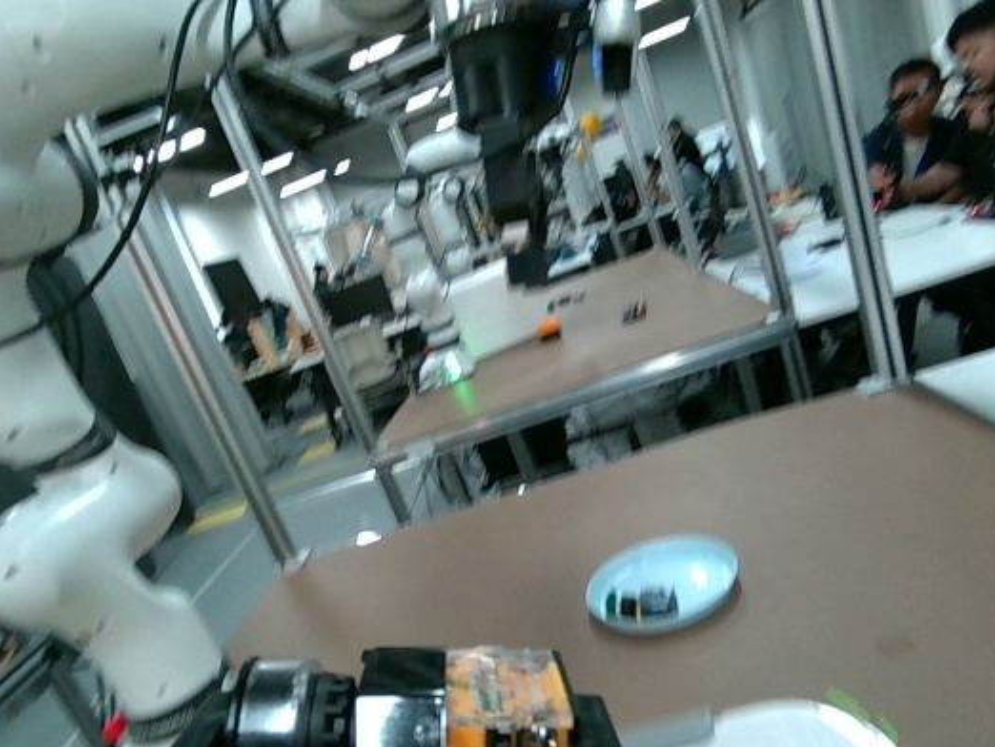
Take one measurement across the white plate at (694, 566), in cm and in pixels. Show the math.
Physical span: about 18.3 cm
Edges: (588, 604), (736, 567)
Span in pixels = sqrt((736 - 588)^2 + (604 - 567)^2) = 153 px
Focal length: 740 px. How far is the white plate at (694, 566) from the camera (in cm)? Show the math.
Distance from the camera = focal length * physical span / span in pixels = 740 * 18.3 / 153 = 88.5 cm
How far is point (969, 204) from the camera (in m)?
2.363
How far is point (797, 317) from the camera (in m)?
1.886
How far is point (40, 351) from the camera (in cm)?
65.7
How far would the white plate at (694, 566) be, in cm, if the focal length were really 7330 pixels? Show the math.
Distance from the camera = focal length * physical span / span in pixels = 7330 * 18.3 / 153 = 876.7 cm
